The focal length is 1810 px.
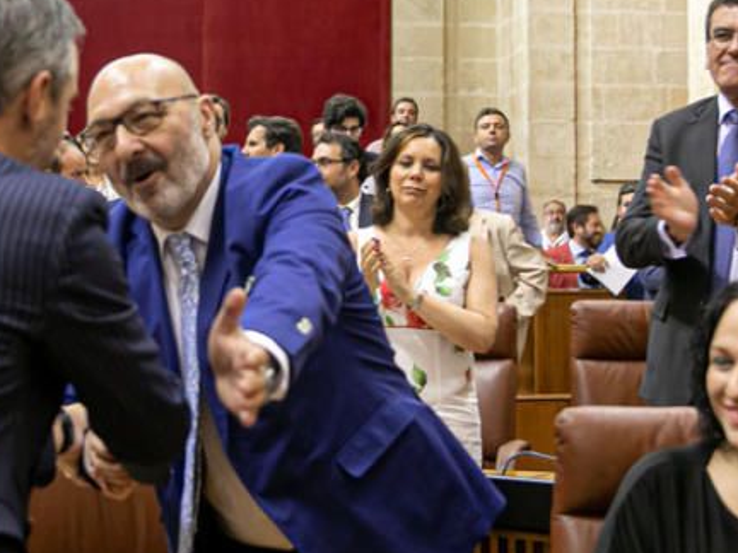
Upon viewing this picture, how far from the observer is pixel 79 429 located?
2.28m

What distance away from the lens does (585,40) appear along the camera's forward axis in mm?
14113

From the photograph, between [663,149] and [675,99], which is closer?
[663,149]

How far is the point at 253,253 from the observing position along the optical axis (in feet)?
7.82

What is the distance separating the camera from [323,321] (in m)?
2.21

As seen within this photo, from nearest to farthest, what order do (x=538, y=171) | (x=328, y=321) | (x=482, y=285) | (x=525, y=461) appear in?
1. (x=328, y=321)
2. (x=482, y=285)
3. (x=525, y=461)
4. (x=538, y=171)

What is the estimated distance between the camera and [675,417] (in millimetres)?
3105

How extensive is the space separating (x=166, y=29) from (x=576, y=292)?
695 cm

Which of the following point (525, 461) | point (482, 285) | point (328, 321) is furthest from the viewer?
point (525, 461)

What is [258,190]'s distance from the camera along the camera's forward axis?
2.41m

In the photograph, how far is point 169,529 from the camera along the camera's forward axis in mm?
2434

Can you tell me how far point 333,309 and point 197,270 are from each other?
0.24 m

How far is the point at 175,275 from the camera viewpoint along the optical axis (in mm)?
2431

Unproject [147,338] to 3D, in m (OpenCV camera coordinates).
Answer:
(-0.22, 0.06, 1.83)

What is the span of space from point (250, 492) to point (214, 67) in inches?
491

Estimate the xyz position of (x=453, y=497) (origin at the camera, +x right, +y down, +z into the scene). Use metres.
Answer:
(0.12, 0.31, 2.49)

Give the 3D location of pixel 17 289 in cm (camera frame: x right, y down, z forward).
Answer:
(-33, 1, 170)

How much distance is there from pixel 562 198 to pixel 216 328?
11974 millimetres

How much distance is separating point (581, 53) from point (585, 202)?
119 centimetres

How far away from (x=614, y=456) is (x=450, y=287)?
1283mm

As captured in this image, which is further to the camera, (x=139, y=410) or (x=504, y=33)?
(x=504, y=33)

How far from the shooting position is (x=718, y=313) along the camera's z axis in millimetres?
2605

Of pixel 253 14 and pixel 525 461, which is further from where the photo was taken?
pixel 253 14
